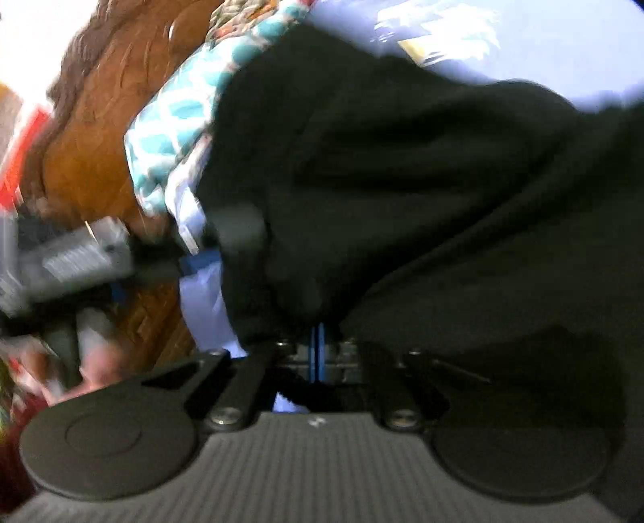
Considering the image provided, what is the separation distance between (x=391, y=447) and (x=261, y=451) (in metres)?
0.024

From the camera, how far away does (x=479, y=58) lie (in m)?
0.145

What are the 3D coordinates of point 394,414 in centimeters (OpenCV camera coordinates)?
(1.6, 3.2, 5.6)

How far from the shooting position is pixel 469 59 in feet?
0.494

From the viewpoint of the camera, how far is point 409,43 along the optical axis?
0.203 metres

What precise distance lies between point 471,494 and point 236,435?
4.5cm

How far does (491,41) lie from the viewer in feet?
0.472

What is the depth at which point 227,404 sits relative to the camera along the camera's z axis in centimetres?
6.0

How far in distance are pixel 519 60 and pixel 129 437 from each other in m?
0.241

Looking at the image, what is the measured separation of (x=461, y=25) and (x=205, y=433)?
0.979 ft

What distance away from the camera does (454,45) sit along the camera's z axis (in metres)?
0.166

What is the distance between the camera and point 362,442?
0.163ft

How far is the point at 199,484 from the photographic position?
38mm

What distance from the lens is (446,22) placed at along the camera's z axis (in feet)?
0.610

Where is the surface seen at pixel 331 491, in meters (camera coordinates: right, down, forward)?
(0.002, 0.037, 0.038)

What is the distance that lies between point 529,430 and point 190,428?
2.77 inches

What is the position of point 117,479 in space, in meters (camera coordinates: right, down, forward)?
(-0.035, 0.038, 0.033)

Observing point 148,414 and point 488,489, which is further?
point 148,414
